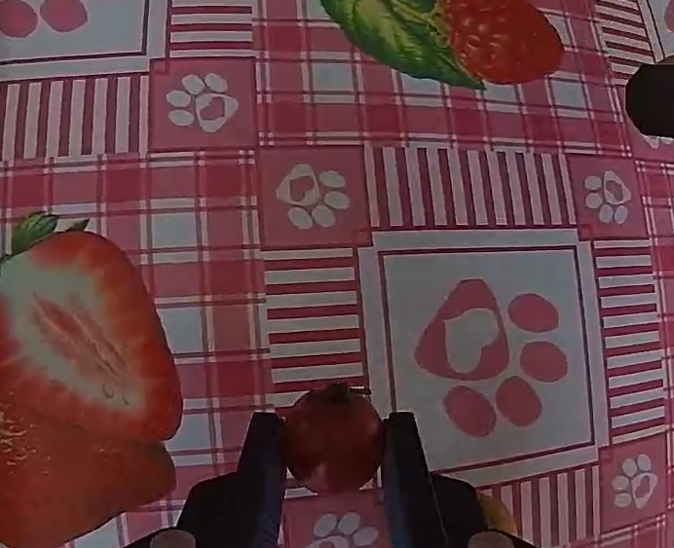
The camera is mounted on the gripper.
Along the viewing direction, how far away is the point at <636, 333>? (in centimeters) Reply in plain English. The distance from the camera to the point at <636, 333> is 17.7 centimeters.
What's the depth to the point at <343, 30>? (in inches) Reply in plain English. From the lens, the point at <343, 30> is about 6.7 inches away.
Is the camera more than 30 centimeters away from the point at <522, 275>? No
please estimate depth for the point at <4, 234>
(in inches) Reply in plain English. The point at <4, 234> appears at a camera distance of 5.6 inches.
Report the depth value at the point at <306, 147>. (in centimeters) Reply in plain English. Seen from the camera, the point at <306, 147> lies at a depth of 16.3 centimeters.
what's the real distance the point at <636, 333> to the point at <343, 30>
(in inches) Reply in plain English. The estimated distance from the point at <343, 30> to the point at <636, 333> is 5.2 inches.
